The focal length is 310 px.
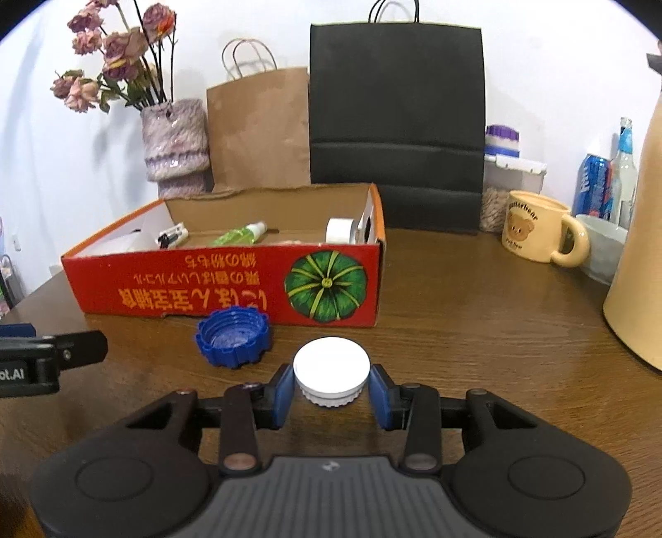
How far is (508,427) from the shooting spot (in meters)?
0.072

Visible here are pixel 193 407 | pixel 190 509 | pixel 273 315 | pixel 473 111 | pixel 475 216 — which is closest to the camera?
pixel 190 509

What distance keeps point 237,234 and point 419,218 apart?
261 mm

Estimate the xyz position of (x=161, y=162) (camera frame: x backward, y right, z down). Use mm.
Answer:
(-456, -310, -249)

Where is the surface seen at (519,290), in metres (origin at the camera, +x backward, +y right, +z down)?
(-0.285, 0.200, -0.009)

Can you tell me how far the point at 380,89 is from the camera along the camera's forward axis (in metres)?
0.357

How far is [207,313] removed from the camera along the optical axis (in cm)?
24.8

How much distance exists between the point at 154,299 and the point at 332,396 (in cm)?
20.0

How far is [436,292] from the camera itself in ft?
0.939

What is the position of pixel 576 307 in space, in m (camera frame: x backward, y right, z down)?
(-0.252, 0.260, 0.009)

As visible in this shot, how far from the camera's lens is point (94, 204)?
2.248 ft

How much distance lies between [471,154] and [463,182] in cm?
4.3

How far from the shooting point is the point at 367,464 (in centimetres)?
5.6

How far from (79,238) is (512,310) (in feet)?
3.848

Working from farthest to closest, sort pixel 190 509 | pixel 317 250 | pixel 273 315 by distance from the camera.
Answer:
pixel 273 315 > pixel 317 250 > pixel 190 509

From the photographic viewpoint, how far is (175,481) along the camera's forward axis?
4.5 cm

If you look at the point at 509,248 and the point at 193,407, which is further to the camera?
the point at 509,248

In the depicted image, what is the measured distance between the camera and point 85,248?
26.9 cm

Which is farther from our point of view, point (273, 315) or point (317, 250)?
point (273, 315)

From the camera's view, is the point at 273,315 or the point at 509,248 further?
the point at 509,248

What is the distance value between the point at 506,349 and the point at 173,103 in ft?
1.969

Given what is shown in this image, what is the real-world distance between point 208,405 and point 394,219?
410 mm

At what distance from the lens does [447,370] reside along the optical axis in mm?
198
